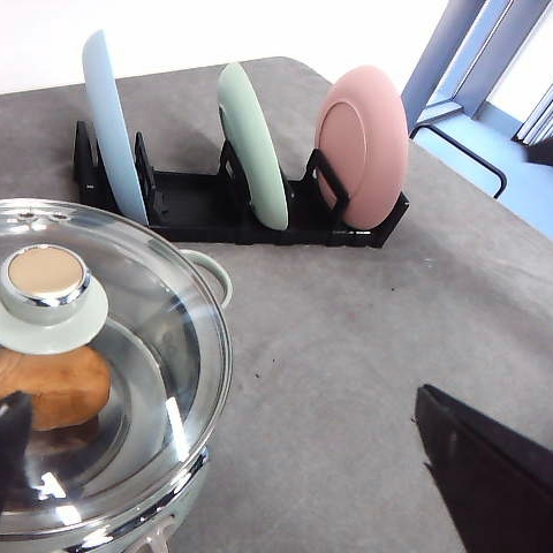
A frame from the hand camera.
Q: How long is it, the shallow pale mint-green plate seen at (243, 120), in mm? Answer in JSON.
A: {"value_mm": 197}
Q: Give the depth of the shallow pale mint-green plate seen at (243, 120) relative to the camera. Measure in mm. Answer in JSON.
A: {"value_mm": 544}
